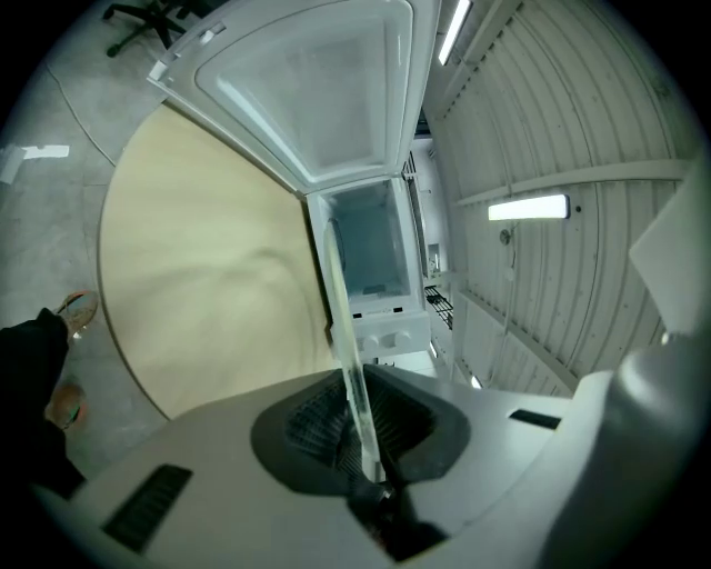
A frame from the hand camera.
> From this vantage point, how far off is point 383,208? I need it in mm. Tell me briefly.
From where the picture was taken, point 383,208 is about 578 millimeters away.
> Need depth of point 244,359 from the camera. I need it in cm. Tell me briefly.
The estimated depth of point 244,359 from the camera is 16.5 centimeters.
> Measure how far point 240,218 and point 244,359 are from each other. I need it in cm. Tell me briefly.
Measured point to point, point 240,218 and point 244,359 are 17.8 centimeters apart.
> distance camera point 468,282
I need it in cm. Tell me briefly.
Point 468,282 sits 336.3 centimeters from the camera.
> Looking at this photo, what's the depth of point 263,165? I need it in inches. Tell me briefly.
Along the camera's viewing axis, point 263,165 is 8.6 inches out.
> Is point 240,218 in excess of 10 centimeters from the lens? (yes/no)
yes
